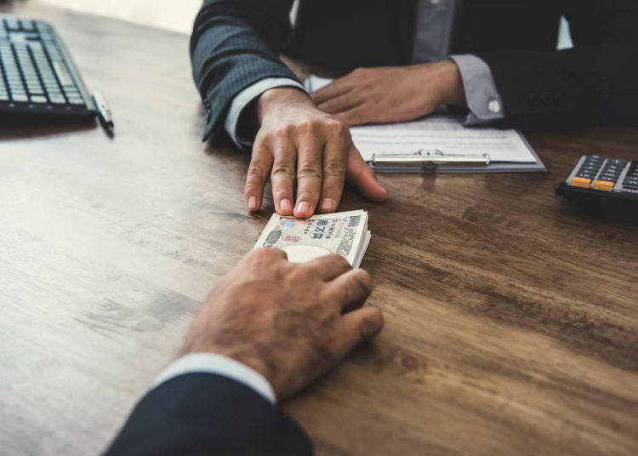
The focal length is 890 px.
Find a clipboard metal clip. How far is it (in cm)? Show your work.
Position in the image: (430, 160)
Edges: (372, 160), (489, 160)
Span in pixels = 489 - 372 = 117 px
True span ~ 11.6 cm
Depth = focal length * true span / span in pixels = 890 * 11.6 / 117 = 88.2 cm
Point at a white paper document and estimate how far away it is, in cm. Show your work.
Position in the image: (442, 141)
Edges: (306, 87), (541, 162)
Span in pixels = sqrt((541 - 306)**2 + (162 - 87)**2) = 247 px
True span ~ 25.9 cm
Depth = focal length * true span / span in pixels = 890 * 25.9 / 247 = 93.3 cm
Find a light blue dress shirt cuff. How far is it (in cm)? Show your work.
Position in the image: (218, 369)
Edges: (169, 364), (270, 384)
Span in pixels = sqrt((270 - 169)**2 + (384 - 364)**2) = 103 px
True span ~ 6.8 cm
Depth = focal length * true span / span in pixels = 890 * 6.8 / 103 = 58.8 cm
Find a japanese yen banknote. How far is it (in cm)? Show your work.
Position in the image: (319, 236)
Edges: (259, 236), (369, 236)
Span in pixels = 369 - 259 = 110 px
True span ~ 9.2 cm
Depth = focal length * true span / span in pixels = 890 * 9.2 / 110 = 74.4 cm
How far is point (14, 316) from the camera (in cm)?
65.2
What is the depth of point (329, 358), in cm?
61.8
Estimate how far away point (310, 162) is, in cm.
81.3
